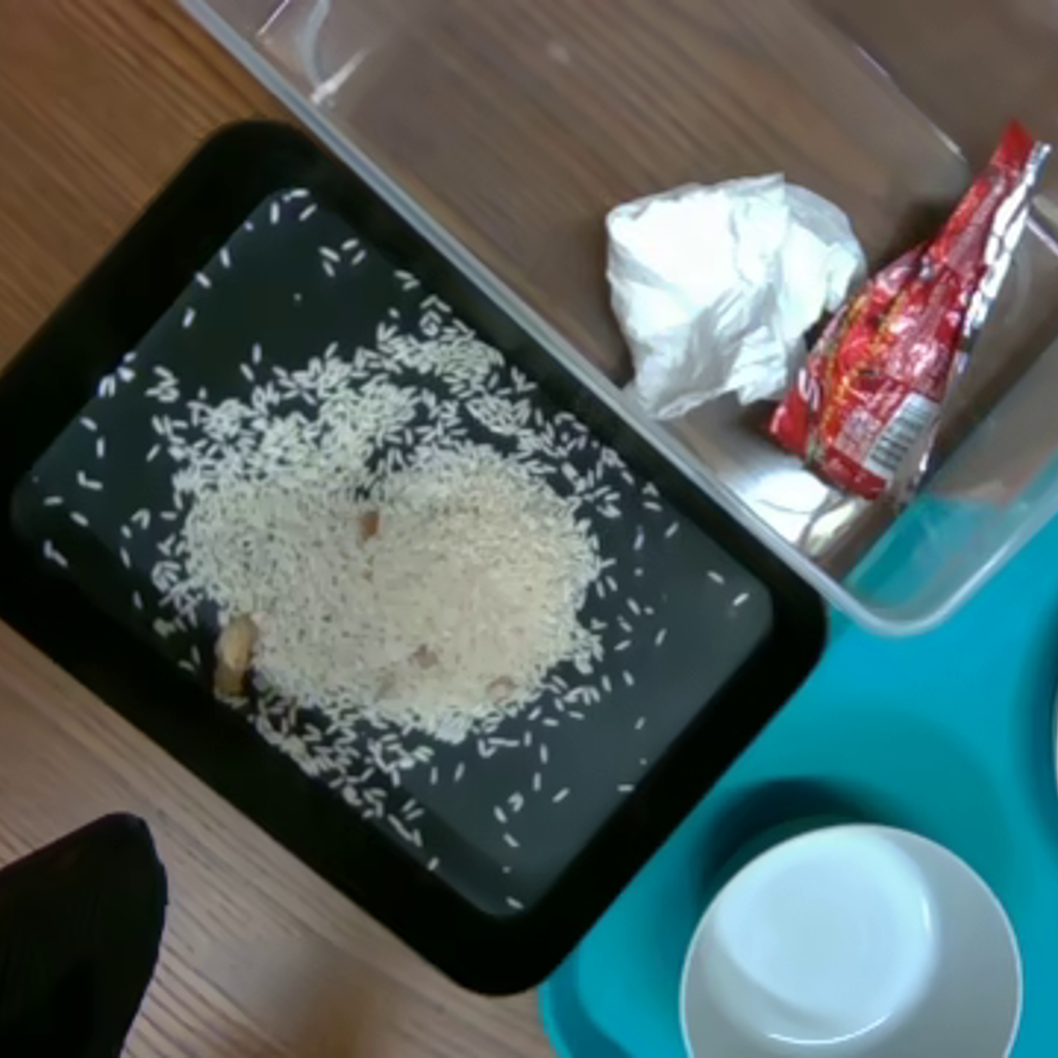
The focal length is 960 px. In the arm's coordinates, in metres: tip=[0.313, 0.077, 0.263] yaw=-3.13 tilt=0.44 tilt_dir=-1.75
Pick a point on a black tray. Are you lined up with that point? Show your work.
Black tray: pixel (492, 944)
Going straight down, the gripper lands at: (557, 603)
Error right in the picture ≈ -0.023 m
Error up in the picture ≈ -0.128 m
Picture right, in the arm's axes = (cos(yaw), sin(yaw)) = (cos(-3.13), sin(-3.13)) = (-1.000, -0.012)
Picture up, in the arm's axes = (-sin(yaw), cos(yaw)) = (0.012, -1.000)
Move = error right × picture right + error up × picture up = -0.023 × (-1.000, -0.012) + (-0.128) × (0.012, -1.000) = (0.021, 0.128) m
Goal = tip + move = (0.313, 0.077) + (0.021, 0.128) = (0.334, 0.205) m
Length of the move = √(0.021² + 0.128²) = 0.130 m
Lined up (within 0.02 m)? 0.130 ≥ 0.02, so no
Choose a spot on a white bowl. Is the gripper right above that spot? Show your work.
White bowl: pixel (850, 959)
Going straight down, the gripper lands at: (557, 603)
Error right in the picture ≈ 0.115 m
Error up in the picture ≈ -0.138 m
Picture right, in the arm's axes = (cos(yaw), sin(yaw)) = (cos(-3.13), sin(-3.13)) = (-1.000, -0.012)
Picture up, in the arm's axes = (-sin(yaw), cos(yaw)) = (0.012, -1.000)
Move = error right × picture right + error up × picture up = 0.115 × (-1.000, -0.012) + (-0.138) × (0.012, -1.000) = (-0.117, 0.137) m
Goal = tip + move = (0.313, 0.077) + (-0.117, 0.137) = (0.196, 0.214) m
Length of the move = √((-0.117)² + 0.137²) = 0.180 m
Lined up (within 0.02 m)? 0.180 ≥ 0.02, so no
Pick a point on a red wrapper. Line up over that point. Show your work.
Red wrapper: pixel (859, 412)
Going straight down, the gripper lands at: (557, 603)
Error right in the picture ≈ 0.108 m
Error up in the picture ≈ 0.072 m
Picture right, in the arm's axes = (cos(yaw), sin(yaw)) = (cos(-3.13), sin(-3.13)) = (-1.000, -0.012)
Picture up, in the arm's axes = (-sin(yaw), cos(yaw)) = (0.012, -1.000)
Move = error right × picture right + error up × picture up = 0.108 × (-1.000, -0.012) + 0.072 × (0.012, -1.000) = (-0.107, -0.073) m
Goal = tip + move = (0.313, 0.077) + (-0.107, -0.073) = (0.206, 0.004) m
Length of the move = √((-0.107)² + (-0.073)²) = 0.130 m
Lined up already (within 0.02 m)? 0.130 ≥ 0.02, so no
